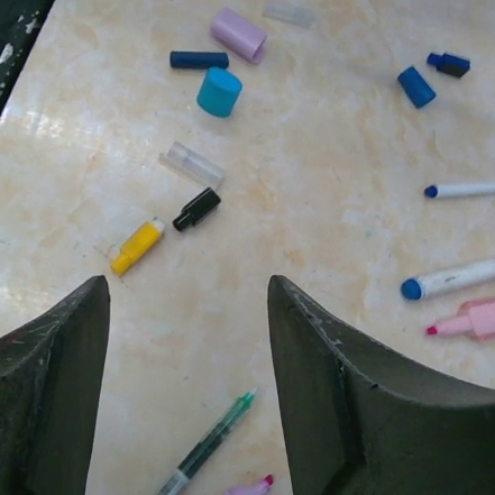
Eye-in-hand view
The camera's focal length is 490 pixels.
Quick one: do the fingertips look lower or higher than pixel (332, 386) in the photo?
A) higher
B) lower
A
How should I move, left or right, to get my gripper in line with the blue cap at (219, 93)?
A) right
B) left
A
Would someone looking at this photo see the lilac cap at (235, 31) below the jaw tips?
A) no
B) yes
A
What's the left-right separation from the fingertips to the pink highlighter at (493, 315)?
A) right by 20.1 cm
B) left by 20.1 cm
A
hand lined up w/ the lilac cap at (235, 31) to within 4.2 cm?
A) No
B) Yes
A
